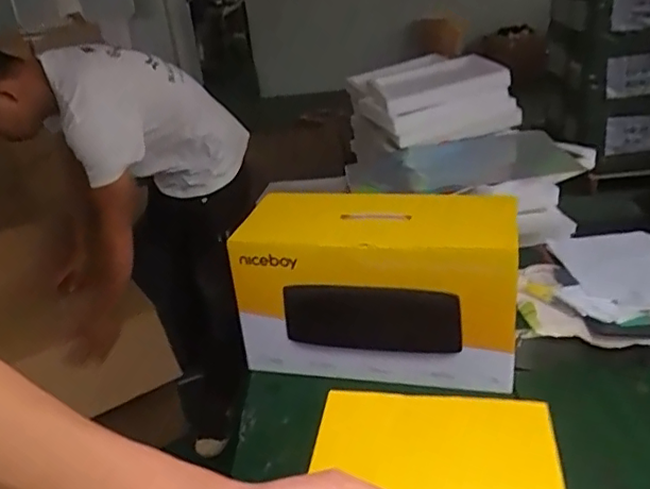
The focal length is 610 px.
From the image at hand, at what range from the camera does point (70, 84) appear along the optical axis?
5.351ft

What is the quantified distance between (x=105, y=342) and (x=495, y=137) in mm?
1428

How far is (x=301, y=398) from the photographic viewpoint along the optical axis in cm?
96.7

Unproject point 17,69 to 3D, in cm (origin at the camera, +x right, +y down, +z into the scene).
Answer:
(-79.9, -45.4, 158.1)

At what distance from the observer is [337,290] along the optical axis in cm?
90.9

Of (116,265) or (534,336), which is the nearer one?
(534,336)

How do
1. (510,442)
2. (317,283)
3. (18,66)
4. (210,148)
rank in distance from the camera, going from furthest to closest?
(210,148) → (18,66) → (317,283) → (510,442)

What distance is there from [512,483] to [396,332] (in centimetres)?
37.7

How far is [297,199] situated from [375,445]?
0.578 metres

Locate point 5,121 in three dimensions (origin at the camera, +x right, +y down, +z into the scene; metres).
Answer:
(-0.828, -0.318, 1.576)

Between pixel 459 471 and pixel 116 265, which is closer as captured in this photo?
pixel 459 471

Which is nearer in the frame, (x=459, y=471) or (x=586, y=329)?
(x=459, y=471)

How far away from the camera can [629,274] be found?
1.239 m

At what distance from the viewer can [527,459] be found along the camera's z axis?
21.40 inches

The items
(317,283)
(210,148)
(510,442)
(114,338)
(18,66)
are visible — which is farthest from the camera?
(114,338)

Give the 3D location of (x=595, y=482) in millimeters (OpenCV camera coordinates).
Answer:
(403, 353, 905)

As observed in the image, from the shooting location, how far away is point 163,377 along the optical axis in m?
1.999

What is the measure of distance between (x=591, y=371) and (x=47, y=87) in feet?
5.035

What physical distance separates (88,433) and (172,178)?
168.8cm

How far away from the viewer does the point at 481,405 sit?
1.800ft

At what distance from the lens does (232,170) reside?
6.124 feet

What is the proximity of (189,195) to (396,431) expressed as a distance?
1.542m

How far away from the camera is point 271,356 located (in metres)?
1.005
